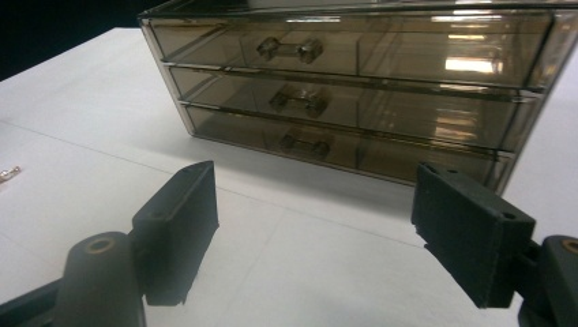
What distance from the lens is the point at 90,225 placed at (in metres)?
0.205

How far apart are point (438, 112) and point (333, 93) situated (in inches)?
2.19

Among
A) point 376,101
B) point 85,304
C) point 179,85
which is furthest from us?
point 179,85

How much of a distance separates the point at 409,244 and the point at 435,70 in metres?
0.090

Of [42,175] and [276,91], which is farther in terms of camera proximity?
[42,175]

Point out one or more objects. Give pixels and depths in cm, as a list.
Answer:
- lowest handle (306, 143): 20.2 cm

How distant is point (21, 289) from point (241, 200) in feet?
0.457

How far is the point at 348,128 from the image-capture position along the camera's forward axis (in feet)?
0.589

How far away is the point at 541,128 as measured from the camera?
0.205 metres

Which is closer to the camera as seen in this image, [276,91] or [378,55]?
[378,55]

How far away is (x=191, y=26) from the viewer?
0.185 metres

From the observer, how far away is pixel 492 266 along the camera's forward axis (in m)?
0.069

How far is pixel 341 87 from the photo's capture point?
164mm

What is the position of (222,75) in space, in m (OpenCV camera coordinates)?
(-0.044, -0.059, 0.199)

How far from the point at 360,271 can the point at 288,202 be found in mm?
64

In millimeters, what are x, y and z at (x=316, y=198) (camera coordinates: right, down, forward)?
(18, 23, 192)

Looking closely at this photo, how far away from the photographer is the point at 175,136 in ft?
0.893

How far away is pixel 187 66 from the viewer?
0.686 ft
